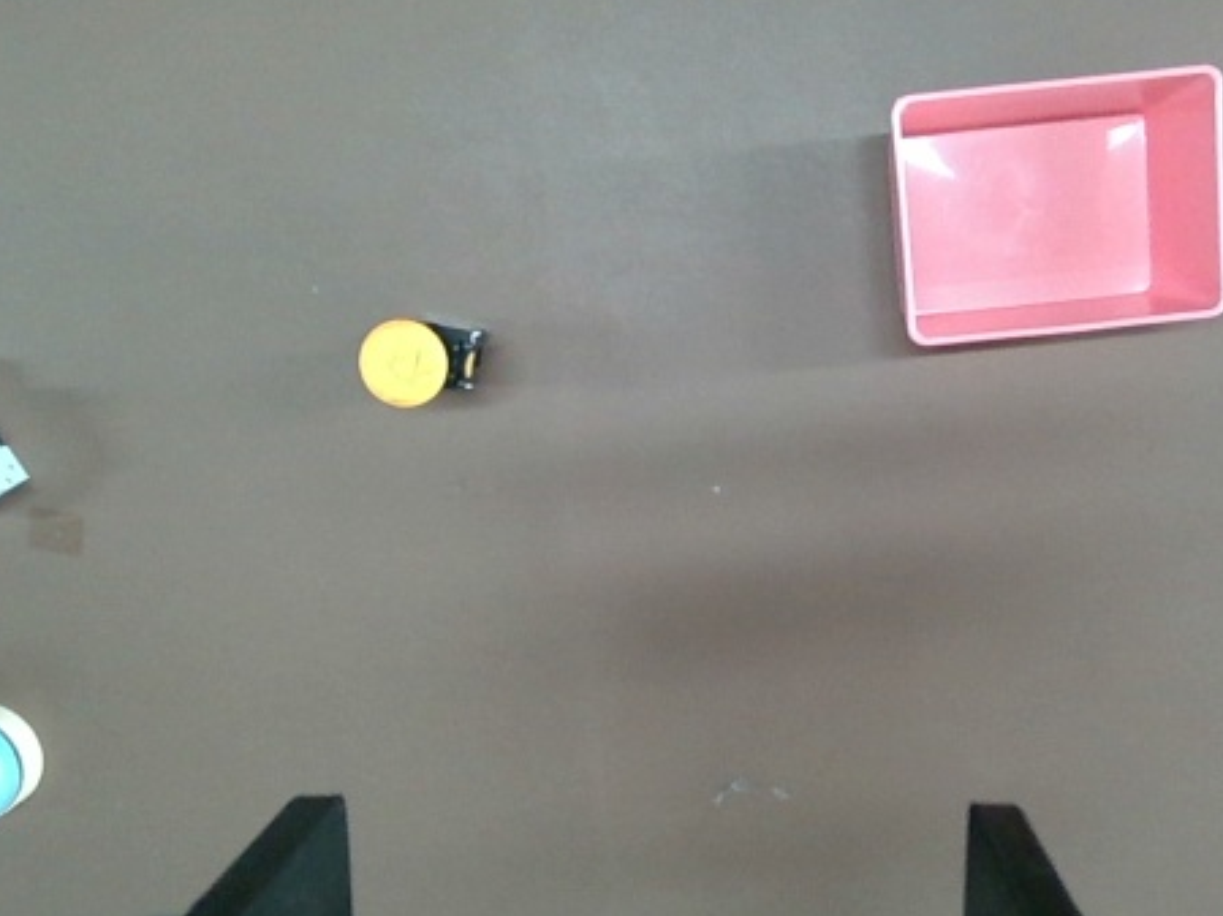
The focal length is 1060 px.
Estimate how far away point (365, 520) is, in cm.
55.8
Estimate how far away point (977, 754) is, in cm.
57.9
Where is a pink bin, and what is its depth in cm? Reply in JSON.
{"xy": [1061, 205], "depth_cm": 52.9}
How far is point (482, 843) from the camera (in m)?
0.589
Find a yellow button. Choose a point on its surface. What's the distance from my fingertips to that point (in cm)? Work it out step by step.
Where the fingertips would meet: at (668, 830), depth ≈ 16.4 cm
Yellow button: at (400, 360), depth ≈ 46.7 cm
Ahead = object depth − fingertip depth = 46.7 − 16.4 = 30.3 cm
Right of the fingertips ≈ -13.9 cm
Down from the fingertips ≈ -9.8 cm
Total distance = √(ahead² + right² + down²) = √(30.3² + (-13.9)² + (-9.8)²) = 34.7 cm
